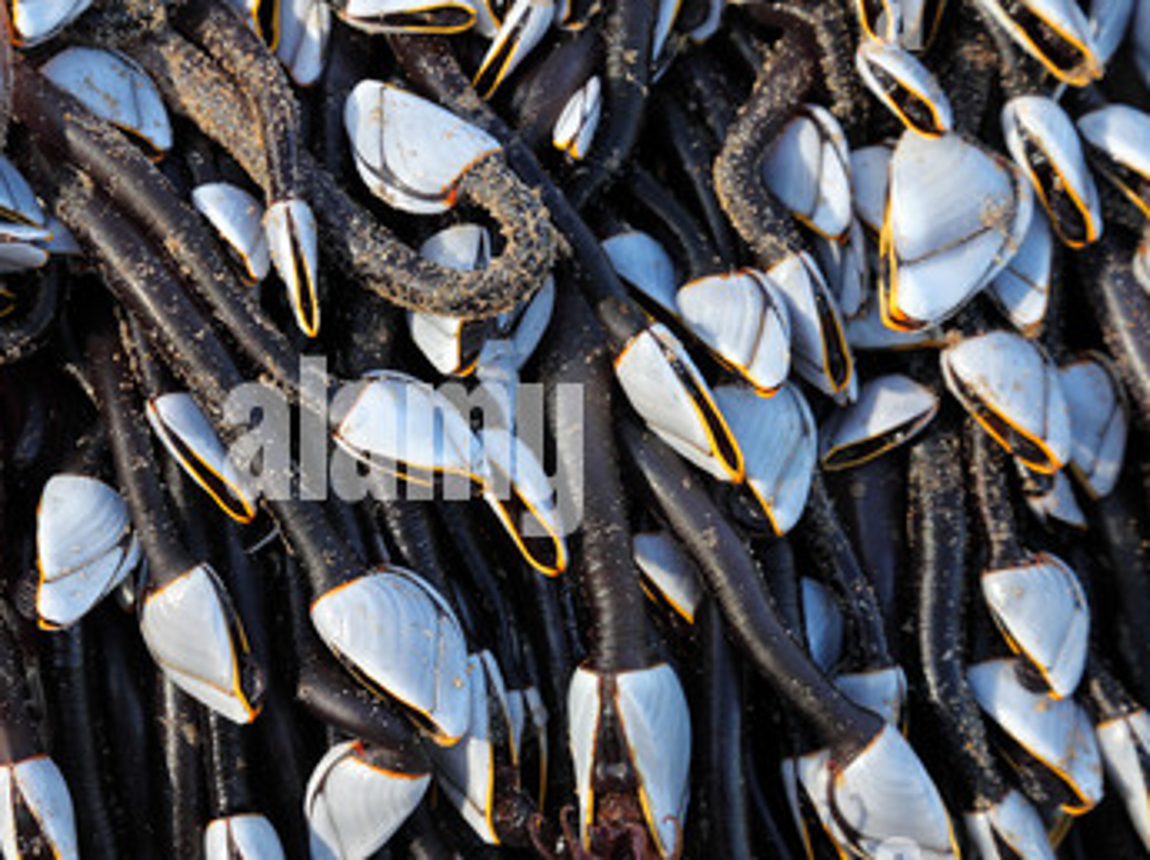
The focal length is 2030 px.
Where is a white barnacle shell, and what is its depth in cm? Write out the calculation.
Pixel: (635, 741)
Edges: (611, 675), (675, 855)
Size in the image = √((675 - 611)² + (855 - 675)²) = 191 px
True size ≈ 3.4 cm
Depth = focal length × true size / size in the image = 2030 × 3.4 / 191 = 36.1 cm
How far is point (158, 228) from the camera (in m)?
0.36
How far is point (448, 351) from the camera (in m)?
0.36
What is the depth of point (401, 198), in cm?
36.1
